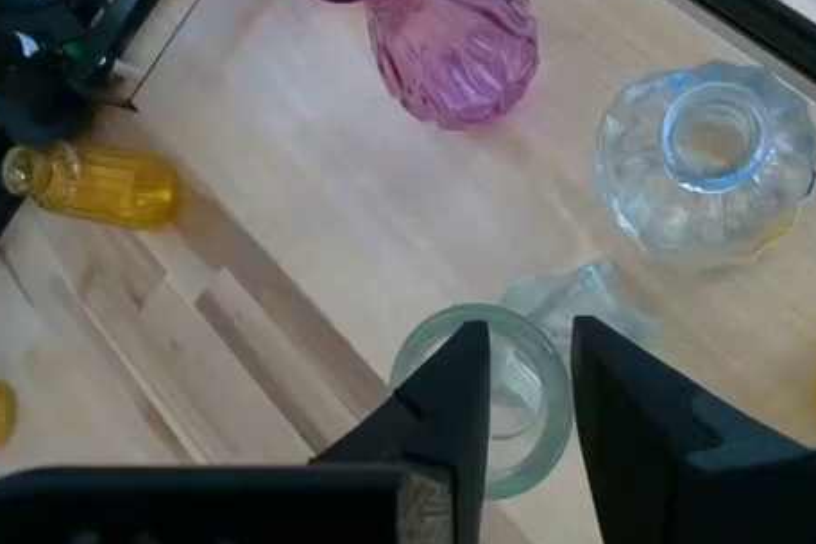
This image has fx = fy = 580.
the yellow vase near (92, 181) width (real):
5.5 cm.
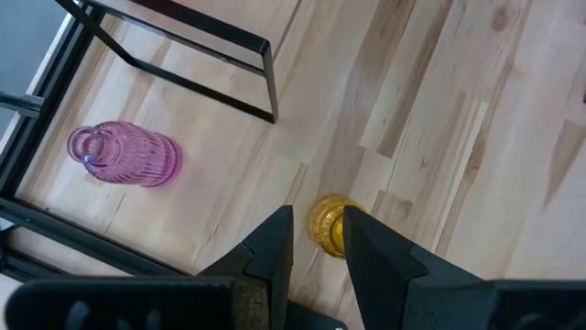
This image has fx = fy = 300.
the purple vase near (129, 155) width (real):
5.7 cm.
